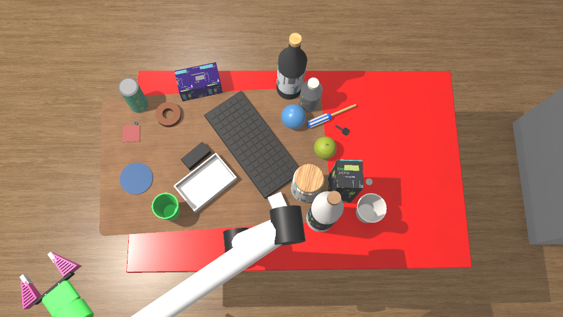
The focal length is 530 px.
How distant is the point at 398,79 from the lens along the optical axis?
5.185ft

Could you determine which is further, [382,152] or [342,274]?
[342,274]

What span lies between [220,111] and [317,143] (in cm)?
29.6

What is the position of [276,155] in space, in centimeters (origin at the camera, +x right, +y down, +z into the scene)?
(-1.3, -1.0, 148.6)

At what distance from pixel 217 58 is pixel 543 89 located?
1.432 meters

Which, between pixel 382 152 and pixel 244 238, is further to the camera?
pixel 382 152

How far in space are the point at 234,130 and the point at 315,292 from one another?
851 mm

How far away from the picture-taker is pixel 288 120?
147.1 cm

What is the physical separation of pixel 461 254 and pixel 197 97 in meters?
0.866

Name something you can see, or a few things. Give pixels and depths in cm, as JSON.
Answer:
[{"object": "ball", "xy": [293, 116], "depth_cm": 146.4}, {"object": "can", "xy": [133, 95], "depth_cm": 140.1}, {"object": "box", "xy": [198, 82], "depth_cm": 147.7}]

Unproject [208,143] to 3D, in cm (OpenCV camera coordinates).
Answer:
(-20.9, -4.2, 150.5)

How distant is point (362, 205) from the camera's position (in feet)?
4.822

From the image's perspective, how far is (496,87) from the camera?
2.302 m

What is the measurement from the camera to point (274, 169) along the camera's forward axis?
1.475 m

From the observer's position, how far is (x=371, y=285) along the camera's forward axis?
2058mm

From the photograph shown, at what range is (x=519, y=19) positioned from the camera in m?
2.397

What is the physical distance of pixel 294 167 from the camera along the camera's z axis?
147.8cm
